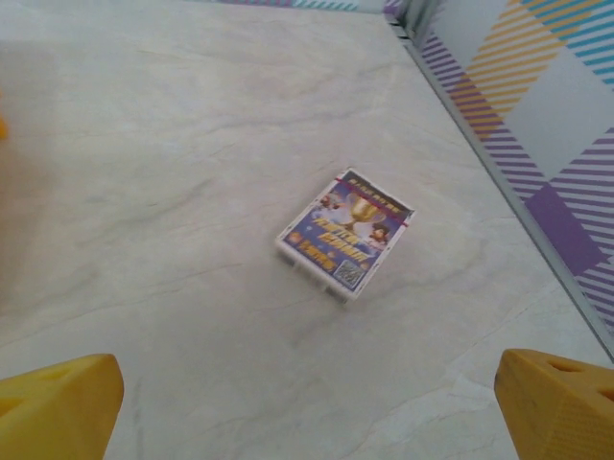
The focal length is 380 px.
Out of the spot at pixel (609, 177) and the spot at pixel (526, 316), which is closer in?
The spot at pixel (526, 316).

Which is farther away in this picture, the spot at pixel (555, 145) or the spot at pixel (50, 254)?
The spot at pixel (555, 145).

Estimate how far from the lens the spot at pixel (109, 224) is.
9.1in.

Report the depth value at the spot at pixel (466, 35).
17.5in.

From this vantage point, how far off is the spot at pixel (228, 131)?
11.6in.

